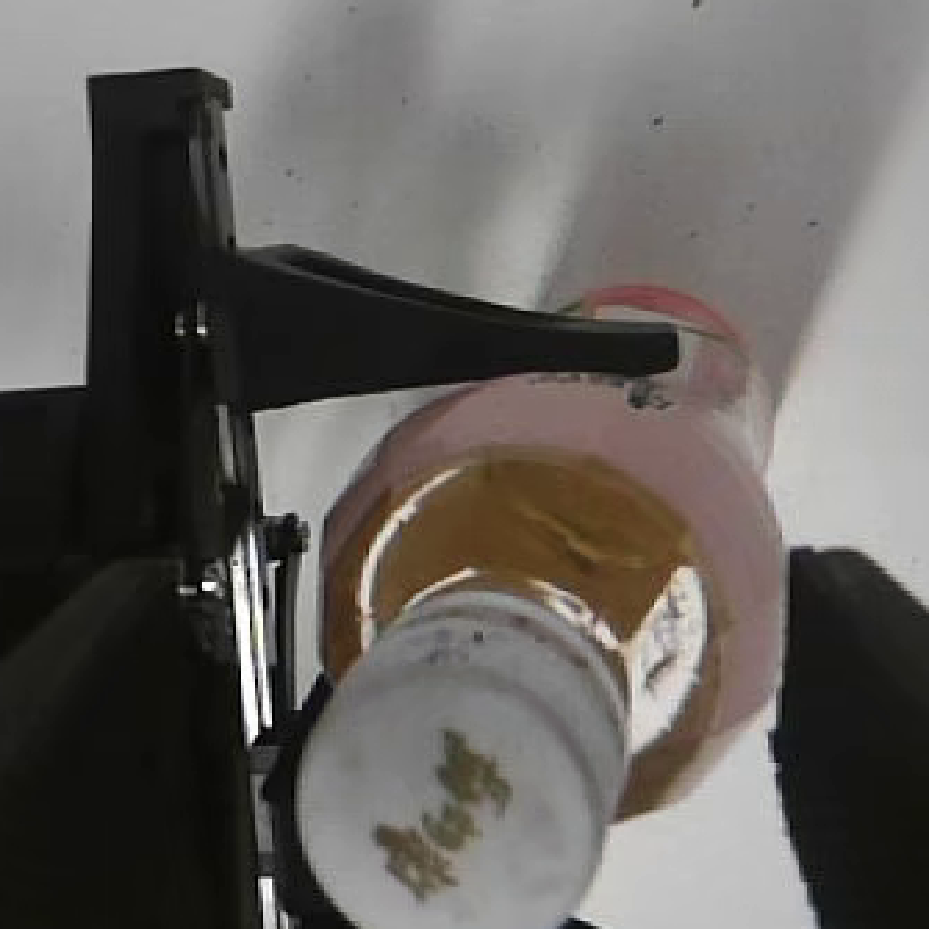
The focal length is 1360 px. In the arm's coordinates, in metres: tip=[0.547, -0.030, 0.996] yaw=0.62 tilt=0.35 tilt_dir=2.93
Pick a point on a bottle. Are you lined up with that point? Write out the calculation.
Bottle: at (564, 547)
Going straight down, the gripper lands at: (484, 656)
Offset right in the picture ~ 0.003 m
Offset up in the picture ~ 0.003 m
Picture right, in the arm's axes = (cos(yaw), sin(yaw)) = (cos(0.62), sin(0.62)) = (0.814, 0.581)
Picture up, in the arm's axes = (-sin(yaw), cos(yaw)) = (-0.581, 0.814)
Move = offset right * picture right + offset up * picture up = 0.003 * (0.814, 0.581) + 0.003 * (-0.581, 0.814) = (0.001, 0.004) m
Target = tip + move = (0.547, -0.030) + (0.001, 0.004) = (0.548, -0.026) m
Distance to move = sqrt(0.001**2 + 0.004**2) = 0.004 m
Lined up (within 0.02 m)? 0.004 < 0.02, so yes
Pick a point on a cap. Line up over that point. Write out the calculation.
Cap: at (453, 802)
Going straight down, the gripper lands at: (484, 656)
Offset right in the picture ~ -0.001 m
Offset up in the picture ~ -0.009 m
Picture right, in the arm's axes = (cos(yaw), sin(yaw)) = (cos(0.62), sin(0.62)) = (0.814, 0.581)
Picture up, in the arm's axes = (-sin(yaw), cos(yaw)) = (-0.581, 0.814)
Move = offset right * picture right + offset up * picture up = -0.001 * (0.814, 0.581) + (-0.009) * (-0.581, 0.814) = (0.004, -0.008) m
Target = tip + move = (0.547, -0.030) + (0.004, -0.008) = (0.551, -0.038) m
Distance to move = sqrt(0.004**2 + (-0.008)**2) = 0.009 m
Lined up before moving (within 0.02 m)? 0.009 < 0.02, so yes
